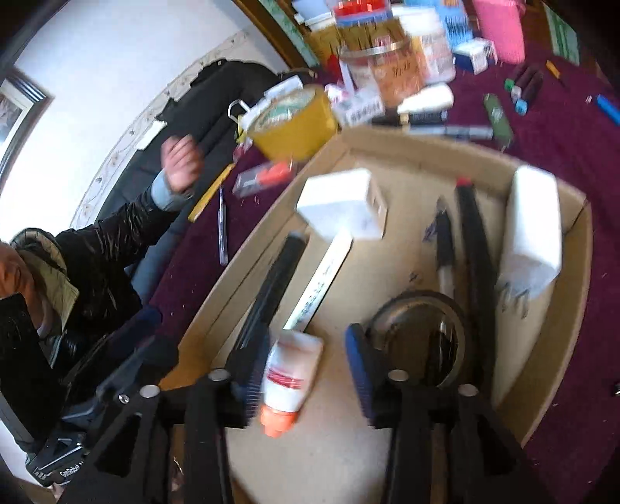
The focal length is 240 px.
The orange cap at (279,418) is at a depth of 121 mm.
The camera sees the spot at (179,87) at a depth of 914 mm.
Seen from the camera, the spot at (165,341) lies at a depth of 97 mm.
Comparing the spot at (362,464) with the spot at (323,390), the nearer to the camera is the spot at (362,464).
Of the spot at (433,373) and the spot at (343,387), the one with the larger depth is the spot at (343,387).
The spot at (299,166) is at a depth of 246 mm.
